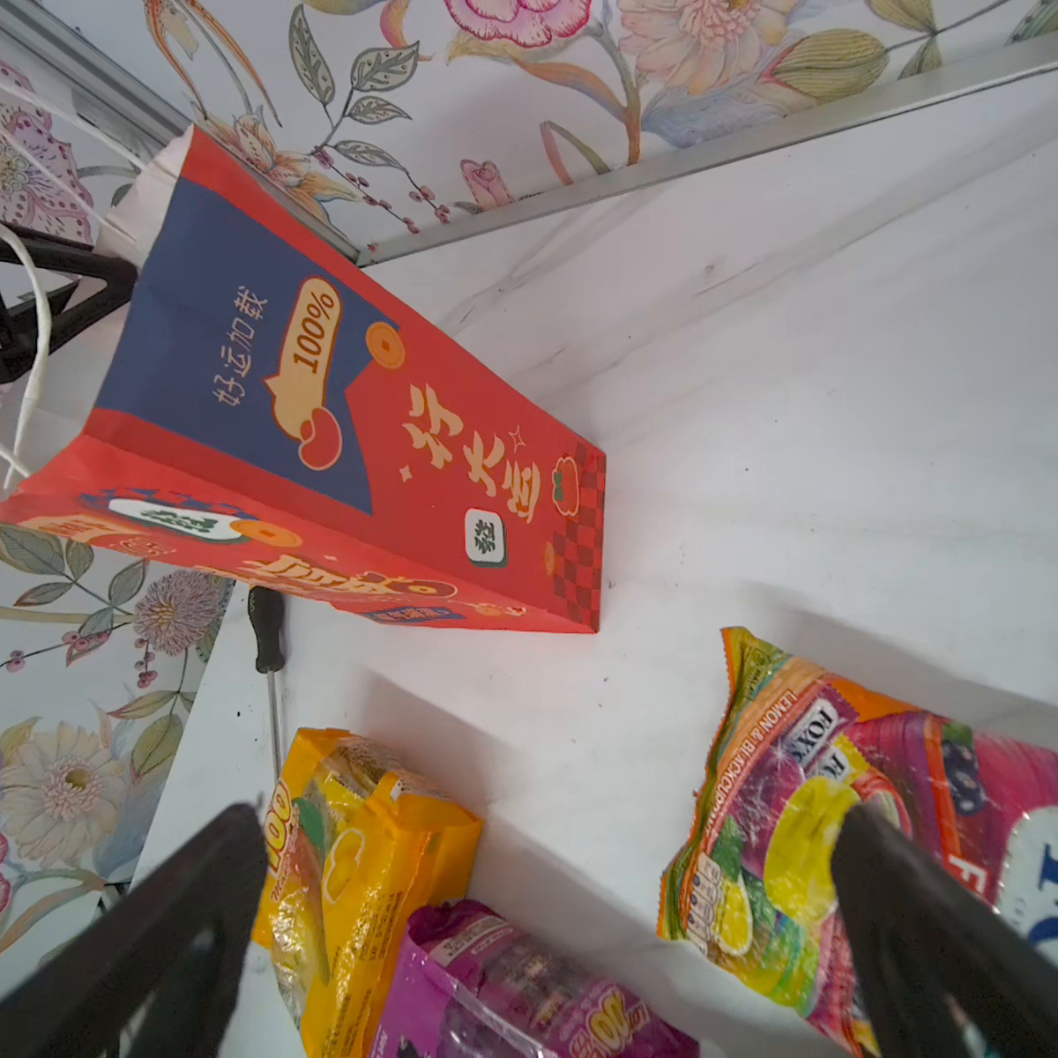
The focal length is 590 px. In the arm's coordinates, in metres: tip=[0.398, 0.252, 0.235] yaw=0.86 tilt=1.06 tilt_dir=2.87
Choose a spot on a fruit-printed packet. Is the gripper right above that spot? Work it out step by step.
Fruit-printed packet: pixel (956, 825)
Spot straight below the gripper: (849, 814)
Offset right in the picture ≈ 0.041 m
Offset up in the picture ≈ -0.002 m
Picture right, in the arm's axes = (cos(yaw), sin(yaw)) = (cos(0.86), sin(0.86)) = (0.652, 0.758)
Picture up, in the arm's axes = (-sin(yaw), cos(yaw)) = (-0.758, 0.652)
Move = offset right × picture right + offset up × picture up = 0.041 × (0.652, 0.758) + (-0.002) × (-0.758, 0.652) = (0.028, 0.030) m
Goal = tip + move = (0.398, 0.252) + (0.028, 0.030) = (0.426, 0.282) m
Length of the move = √(0.028² + 0.030²) = 0.041 m
Lined up (within 0.02 m)? 0.041 ≥ 0.02, so no
